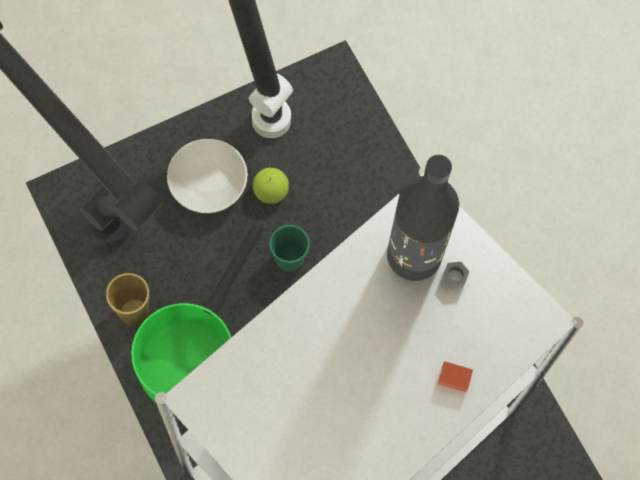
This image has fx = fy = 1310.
What's the length of the vector from the cup at column 129, row 298 to the bottle at column 423, row 222 in m? Leave out the unit.
0.9
The pot at column 185, row 332 closer than 1 meter to the lens?
No.
How far into the scene is the cup at column 129, row 298, counting from the camera in m? Leave out the unit.
2.3
Estimate the true distance between point column 34, row 229 and the block at column 455, row 376. (in m) Leave out the unit.
1.7
Give me the depth of the block at column 455, row 376. (in m) Leave out the unit.
1.7
Estimate the camera's range to the bottle at column 423, row 222. (in m) Leave out the unit.
1.6
What's the distance to point column 241, row 174 from the camera position in m? Leave out the unit.
2.4
Distance of point column 274, row 191 from the lens in m? Leave out the unit.
2.3
